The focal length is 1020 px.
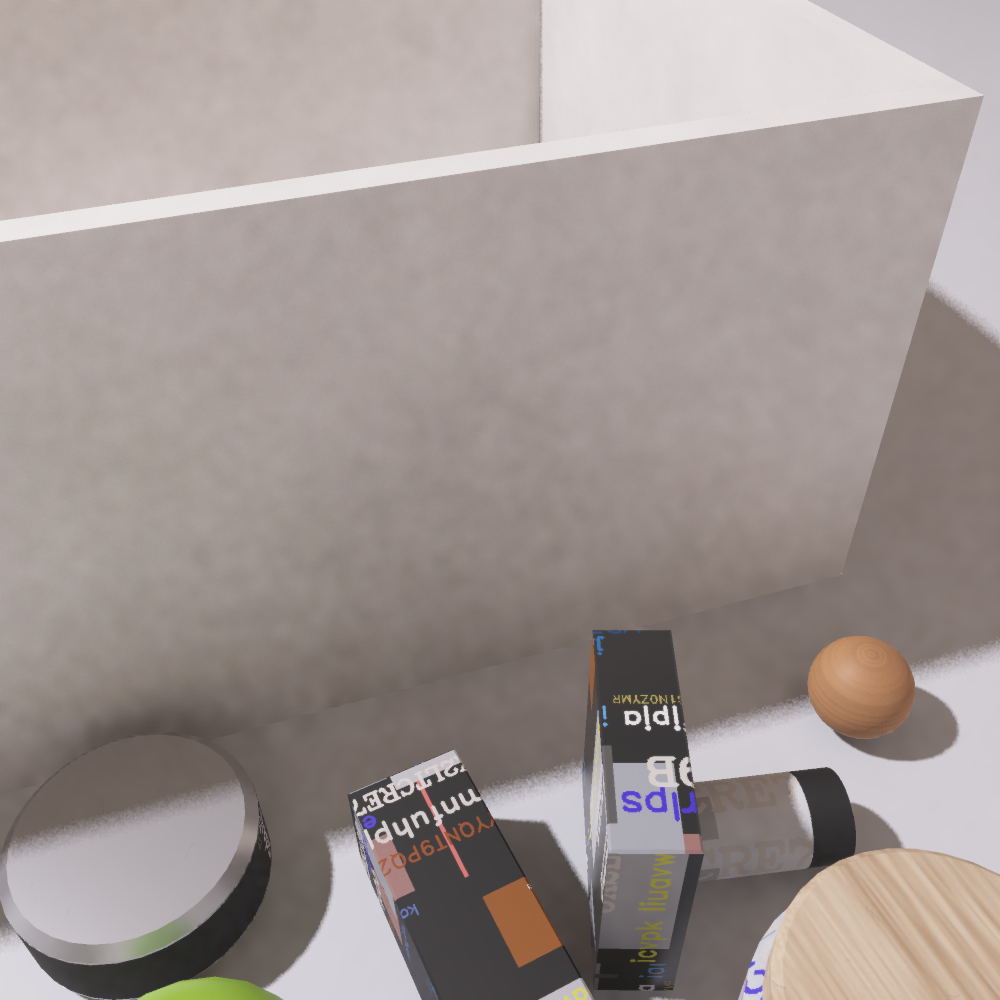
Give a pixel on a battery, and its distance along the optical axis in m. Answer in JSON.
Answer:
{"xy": [774, 823], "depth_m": 0.345}

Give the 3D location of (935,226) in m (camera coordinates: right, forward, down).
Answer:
(0.152, 0.356, -0.095)

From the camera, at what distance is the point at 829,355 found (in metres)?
0.38

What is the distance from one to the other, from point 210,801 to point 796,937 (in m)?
0.21

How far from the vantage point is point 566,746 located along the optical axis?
405 millimetres

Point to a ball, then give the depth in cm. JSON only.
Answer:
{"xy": [861, 687], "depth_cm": 38.2}

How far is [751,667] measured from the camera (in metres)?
0.43

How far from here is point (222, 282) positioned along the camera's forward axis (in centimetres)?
28.7

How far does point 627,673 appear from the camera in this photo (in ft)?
1.05

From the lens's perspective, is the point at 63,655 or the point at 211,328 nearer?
the point at 211,328

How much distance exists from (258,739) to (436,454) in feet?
0.48

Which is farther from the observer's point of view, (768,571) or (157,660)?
(768,571)

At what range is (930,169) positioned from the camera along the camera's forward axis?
1.113 feet

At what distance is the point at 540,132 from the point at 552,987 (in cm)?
56.7

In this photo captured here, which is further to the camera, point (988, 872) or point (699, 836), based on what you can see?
point (699, 836)

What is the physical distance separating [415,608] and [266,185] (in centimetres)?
17.5

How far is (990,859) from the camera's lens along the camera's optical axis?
0.37m

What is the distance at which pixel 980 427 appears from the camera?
1.819 ft

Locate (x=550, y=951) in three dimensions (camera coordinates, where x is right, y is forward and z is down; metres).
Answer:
(0.015, 0.300, 0.133)
